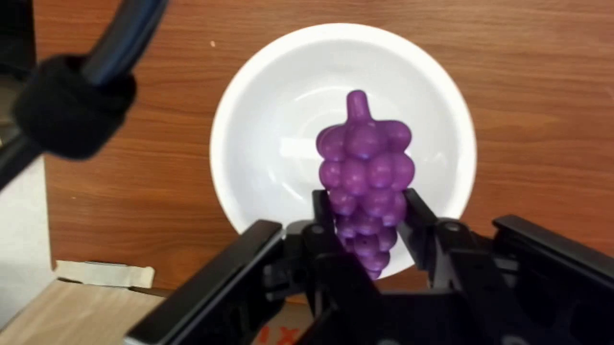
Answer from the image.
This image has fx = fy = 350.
Operator: Now determine: the spot at pixel 299,46 or the spot at pixel 135,206, which is farther from the camera? Tell me briefly.
Robot: The farther one is the spot at pixel 135,206.
Operator: What distance is there between the spot at pixel 163,212 and the spot at pixel 500,327? Tell me briefly.
Robot: 38.1 centimeters or so.
Operator: I want the depth gap: how far behind the spot at pixel 523,328 is the spot at pixel 181,168? Tell me briefly.
Robot: About 31.1 centimeters further away.
Operator: i need the depth for the spot at pixel 269,286
Tell me briefly.
Robot: The depth is 9.6 centimeters.
Operator: Report the depth value at the spot at pixel 500,327. Tell me briefly.
Robot: About 7.3 centimeters.
Operator: depth of the spot at pixel 163,212
Tell me briefly.
Robot: I'd estimate 39.6 centimeters.
Operator: Measure how far the spot at pixel 269,286 and the spot at pixel 181,168 are from each other. Tell me briefly.
Robot: Roughly 31.6 centimeters.
